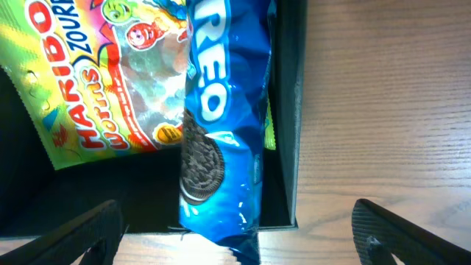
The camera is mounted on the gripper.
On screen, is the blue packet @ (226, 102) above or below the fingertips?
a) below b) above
b) above

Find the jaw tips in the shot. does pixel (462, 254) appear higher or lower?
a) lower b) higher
a) lower

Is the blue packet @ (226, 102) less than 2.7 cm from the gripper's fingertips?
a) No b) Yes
a) No

